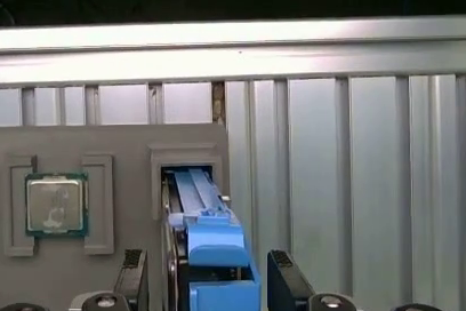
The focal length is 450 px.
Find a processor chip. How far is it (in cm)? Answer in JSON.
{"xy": [56, 206], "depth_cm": 26.1}
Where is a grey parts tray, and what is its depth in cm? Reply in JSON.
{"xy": [102, 143], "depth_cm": 27.3}
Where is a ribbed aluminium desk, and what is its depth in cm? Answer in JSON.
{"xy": [386, 180], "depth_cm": 28.8}
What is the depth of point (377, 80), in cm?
28.6
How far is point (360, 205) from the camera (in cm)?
28.7
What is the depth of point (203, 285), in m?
0.128
